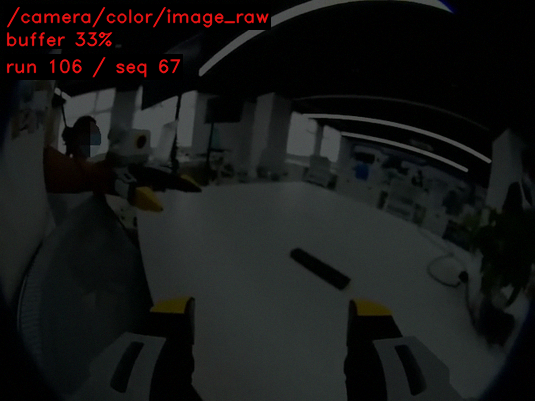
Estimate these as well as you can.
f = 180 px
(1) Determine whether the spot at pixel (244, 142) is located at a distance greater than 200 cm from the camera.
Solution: yes
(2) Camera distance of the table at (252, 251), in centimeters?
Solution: 40.1
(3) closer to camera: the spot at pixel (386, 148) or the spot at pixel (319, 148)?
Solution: spot at pixel (386, 148)
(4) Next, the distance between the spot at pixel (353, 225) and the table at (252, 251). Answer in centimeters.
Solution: 44.3
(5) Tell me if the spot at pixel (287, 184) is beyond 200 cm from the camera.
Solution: no
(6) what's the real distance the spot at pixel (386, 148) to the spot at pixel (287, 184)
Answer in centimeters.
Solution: 388.9
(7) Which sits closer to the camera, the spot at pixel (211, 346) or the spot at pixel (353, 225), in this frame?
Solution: spot at pixel (211, 346)
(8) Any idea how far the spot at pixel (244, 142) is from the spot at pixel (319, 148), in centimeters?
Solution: 211.2
